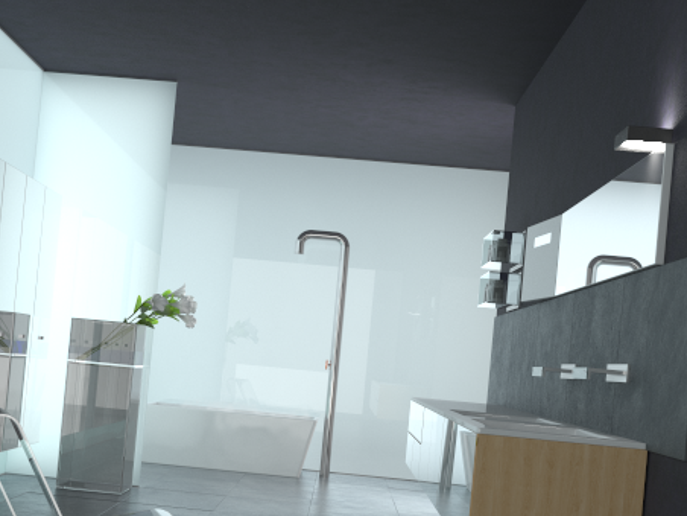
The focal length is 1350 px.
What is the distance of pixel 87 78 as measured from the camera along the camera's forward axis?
494 inches

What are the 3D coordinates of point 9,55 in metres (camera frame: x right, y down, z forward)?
(-2.82, -1.71, 11.33)

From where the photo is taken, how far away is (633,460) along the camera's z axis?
5.90 metres

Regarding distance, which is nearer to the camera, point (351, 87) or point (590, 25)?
point (590, 25)

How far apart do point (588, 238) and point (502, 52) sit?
10.3ft

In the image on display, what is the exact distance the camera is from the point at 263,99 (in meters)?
13.2

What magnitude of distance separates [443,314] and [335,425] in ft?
6.07

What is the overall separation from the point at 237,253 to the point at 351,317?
5.17ft

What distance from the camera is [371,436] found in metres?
16.1

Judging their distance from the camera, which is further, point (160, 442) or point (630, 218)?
point (160, 442)

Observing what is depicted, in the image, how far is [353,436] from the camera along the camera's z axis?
1611cm

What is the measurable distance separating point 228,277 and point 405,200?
2.31 m

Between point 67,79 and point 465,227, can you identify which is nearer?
point 67,79

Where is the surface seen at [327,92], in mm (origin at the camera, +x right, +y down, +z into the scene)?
(-156, -1522, 12555)

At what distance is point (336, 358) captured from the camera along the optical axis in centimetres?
1543

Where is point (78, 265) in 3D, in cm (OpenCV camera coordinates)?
(-247, 7, 1242)

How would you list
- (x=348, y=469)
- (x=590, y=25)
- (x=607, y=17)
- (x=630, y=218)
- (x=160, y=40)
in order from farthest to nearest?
1. (x=348, y=469)
2. (x=160, y=40)
3. (x=590, y=25)
4. (x=607, y=17)
5. (x=630, y=218)

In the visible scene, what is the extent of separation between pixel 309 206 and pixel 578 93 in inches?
302

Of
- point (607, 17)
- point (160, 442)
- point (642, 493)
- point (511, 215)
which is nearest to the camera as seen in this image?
point (642, 493)

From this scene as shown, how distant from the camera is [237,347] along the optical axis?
53.1 ft

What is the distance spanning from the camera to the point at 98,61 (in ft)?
39.4

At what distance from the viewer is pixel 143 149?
12502mm

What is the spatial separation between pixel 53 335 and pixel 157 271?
114cm
